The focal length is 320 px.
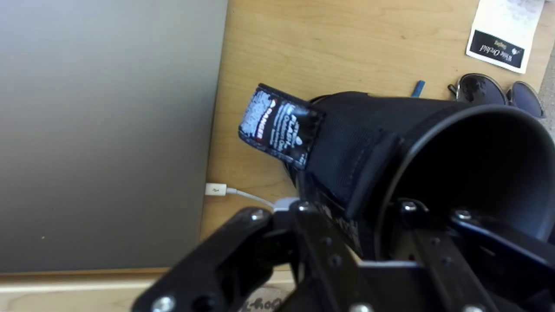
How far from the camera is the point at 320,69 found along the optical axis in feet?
0.964

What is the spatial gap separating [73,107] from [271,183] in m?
0.168

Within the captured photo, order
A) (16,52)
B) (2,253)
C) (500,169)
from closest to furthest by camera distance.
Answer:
1. (500,169)
2. (16,52)
3. (2,253)

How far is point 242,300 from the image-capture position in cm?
10.9

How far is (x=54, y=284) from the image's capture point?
0.248m

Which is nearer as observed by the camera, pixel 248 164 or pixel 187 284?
pixel 187 284

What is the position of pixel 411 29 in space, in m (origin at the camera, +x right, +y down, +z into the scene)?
(0.130, -0.126, 0.315)

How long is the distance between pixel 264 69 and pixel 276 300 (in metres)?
0.222

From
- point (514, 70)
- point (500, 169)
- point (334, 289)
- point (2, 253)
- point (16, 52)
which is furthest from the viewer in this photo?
point (514, 70)

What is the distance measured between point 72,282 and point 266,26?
10.26 inches

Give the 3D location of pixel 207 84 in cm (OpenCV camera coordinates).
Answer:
(-5.7, -5.7, 25.1)

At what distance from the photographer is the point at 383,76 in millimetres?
317

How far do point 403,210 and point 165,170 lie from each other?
0.629 feet

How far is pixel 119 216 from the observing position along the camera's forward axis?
25.1cm

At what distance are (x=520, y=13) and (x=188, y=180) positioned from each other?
40.2 centimetres

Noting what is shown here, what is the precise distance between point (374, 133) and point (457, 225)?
0.050 m

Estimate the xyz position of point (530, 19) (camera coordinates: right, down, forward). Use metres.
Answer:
(0.287, -0.158, 0.365)

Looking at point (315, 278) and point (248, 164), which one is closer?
point (315, 278)

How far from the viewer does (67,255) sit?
0.246 meters

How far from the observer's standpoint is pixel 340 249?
94mm

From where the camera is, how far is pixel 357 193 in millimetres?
137

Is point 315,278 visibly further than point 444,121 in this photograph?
No

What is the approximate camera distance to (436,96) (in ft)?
1.131
